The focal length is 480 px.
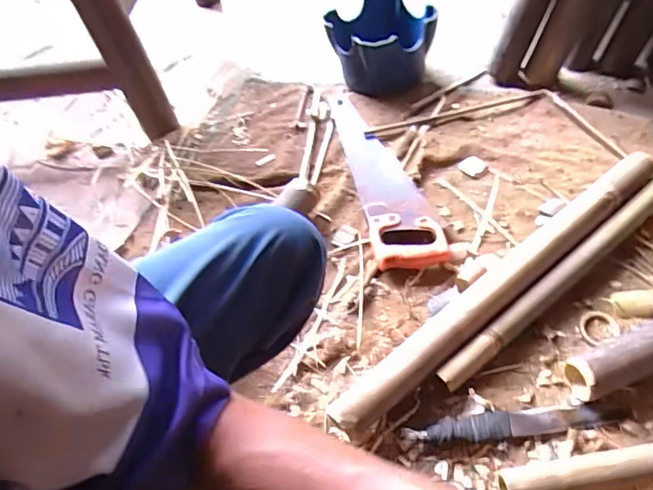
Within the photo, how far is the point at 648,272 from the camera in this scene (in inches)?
26.36

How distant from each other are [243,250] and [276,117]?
2.100ft

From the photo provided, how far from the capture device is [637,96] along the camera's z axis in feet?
3.047

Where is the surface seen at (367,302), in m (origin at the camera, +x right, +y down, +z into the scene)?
(0.064, 0.087, 0.719)

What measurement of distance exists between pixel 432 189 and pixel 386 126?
0.184 m

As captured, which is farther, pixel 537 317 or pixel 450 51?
pixel 450 51

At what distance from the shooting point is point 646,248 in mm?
688

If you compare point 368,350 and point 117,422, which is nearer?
point 117,422

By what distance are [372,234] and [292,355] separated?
23.8 cm

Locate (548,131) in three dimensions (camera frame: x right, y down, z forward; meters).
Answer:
(0.422, -0.213, 0.897)

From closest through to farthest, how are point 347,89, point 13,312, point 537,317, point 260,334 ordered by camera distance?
point 13,312 < point 260,334 < point 537,317 < point 347,89

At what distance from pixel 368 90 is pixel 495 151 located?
1.033 feet

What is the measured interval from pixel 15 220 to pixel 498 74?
992 mm

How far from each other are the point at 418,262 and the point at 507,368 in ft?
0.665

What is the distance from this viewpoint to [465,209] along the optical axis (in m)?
0.805

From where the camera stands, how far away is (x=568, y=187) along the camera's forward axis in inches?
31.51

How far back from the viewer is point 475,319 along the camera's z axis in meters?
0.618

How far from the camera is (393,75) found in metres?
1.010

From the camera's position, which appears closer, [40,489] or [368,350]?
[40,489]

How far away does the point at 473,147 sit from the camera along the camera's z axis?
2.933 feet

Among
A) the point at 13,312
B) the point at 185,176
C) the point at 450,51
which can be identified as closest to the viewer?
the point at 13,312

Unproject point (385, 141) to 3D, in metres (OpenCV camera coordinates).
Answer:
(0.117, -0.194, 0.938)

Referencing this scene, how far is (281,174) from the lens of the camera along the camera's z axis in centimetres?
90.0
